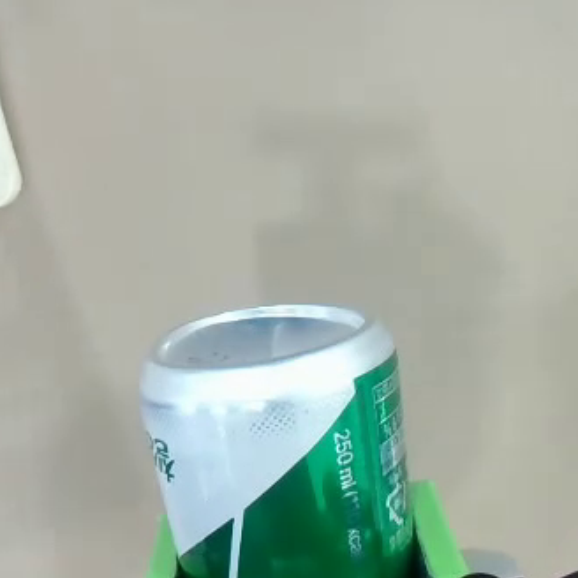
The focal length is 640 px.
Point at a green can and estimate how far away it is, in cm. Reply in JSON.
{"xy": [270, 402], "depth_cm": 10.6}
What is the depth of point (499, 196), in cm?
33.4
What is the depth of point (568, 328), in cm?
34.9
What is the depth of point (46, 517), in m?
0.383
